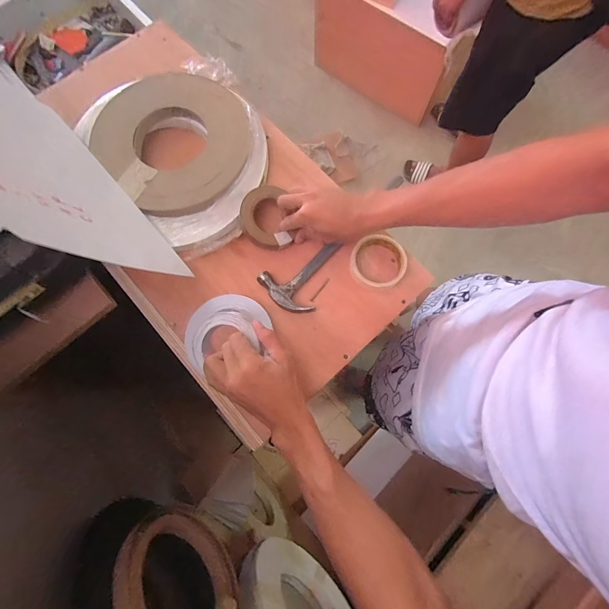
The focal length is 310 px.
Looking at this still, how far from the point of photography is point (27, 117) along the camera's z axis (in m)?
0.472

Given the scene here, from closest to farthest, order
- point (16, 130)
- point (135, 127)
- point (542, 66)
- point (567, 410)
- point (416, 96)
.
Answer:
1. point (567, 410)
2. point (16, 130)
3. point (135, 127)
4. point (542, 66)
5. point (416, 96)

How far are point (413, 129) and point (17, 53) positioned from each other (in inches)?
62.40

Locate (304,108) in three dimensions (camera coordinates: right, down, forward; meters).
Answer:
(-0.001, -1.102, 1.764)

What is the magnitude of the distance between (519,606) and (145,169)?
3.553 feet

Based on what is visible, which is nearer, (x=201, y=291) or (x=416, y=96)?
(x=201, y=291)

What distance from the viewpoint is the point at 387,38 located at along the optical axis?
135.2 centimetres

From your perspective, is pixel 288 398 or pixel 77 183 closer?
pixel 288 398

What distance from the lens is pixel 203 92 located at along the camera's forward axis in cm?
55.9

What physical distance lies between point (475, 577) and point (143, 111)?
1118 mm

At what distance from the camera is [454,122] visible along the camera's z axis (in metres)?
1.109

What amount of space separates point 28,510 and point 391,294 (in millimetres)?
676

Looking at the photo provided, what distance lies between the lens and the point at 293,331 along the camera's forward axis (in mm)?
506

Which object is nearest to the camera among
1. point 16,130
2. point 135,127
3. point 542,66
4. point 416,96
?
point 16,130

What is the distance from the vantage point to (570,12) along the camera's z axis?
692 mm

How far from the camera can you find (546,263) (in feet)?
4.842

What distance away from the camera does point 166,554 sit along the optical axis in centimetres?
53.6

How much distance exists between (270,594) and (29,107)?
88.5 cm

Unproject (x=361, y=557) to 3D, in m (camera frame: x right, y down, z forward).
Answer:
(0.055, 0.243, 0.302)

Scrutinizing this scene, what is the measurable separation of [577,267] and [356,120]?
4.250 ft

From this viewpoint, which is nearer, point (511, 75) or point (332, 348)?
point (332, 348)

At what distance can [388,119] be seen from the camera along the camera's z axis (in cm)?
166.2

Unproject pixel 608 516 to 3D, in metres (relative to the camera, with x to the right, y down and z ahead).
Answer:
(0.177, 0.123, 0.183)
